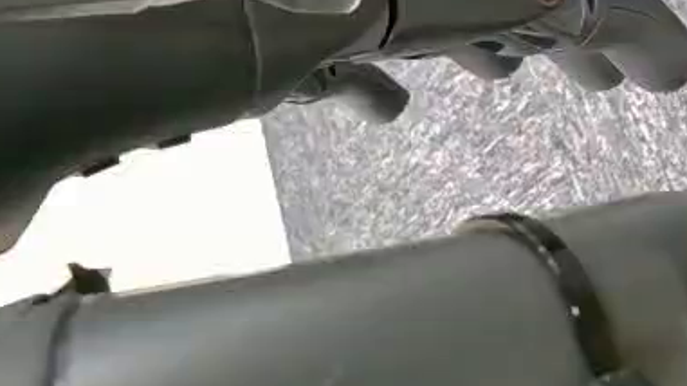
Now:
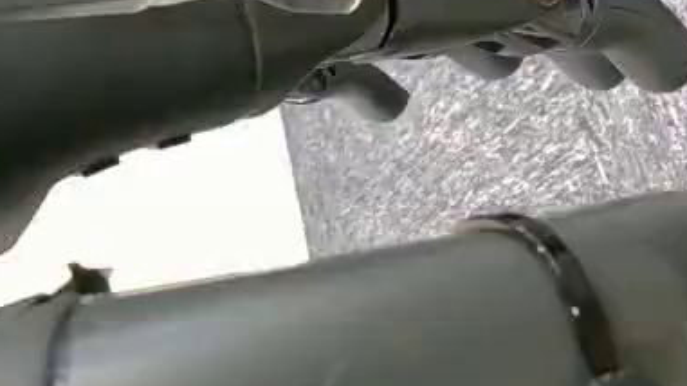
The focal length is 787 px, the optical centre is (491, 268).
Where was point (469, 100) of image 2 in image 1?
[448, 122]
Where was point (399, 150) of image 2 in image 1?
[380, 173]
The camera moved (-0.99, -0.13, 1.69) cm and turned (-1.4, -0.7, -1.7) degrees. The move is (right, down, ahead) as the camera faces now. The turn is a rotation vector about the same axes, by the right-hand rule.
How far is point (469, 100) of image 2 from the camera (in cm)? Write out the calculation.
Same point in image 1: (448, 122)
Lens distortion: small
With the camera's turn undone = (448, 122) rotated by (1.4, 0.7, 1.7) degrees = (462, 101)
Disparity in x = 462 - 469 = -7 px, too small to triangulate
Depth by eye ≈ 93.7 cm
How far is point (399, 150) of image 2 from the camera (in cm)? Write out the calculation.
Same point in image 1: (380, 173)
Lens distortion: small
With the camera's turn undone = (380, 173) rotated by (1.4, 0.7, 1.7) degrees = (393, 150)
Disparity in x = 393 - 399 = -6 px, too small to triangulate
Depth by eye ≈ 105.2 cm
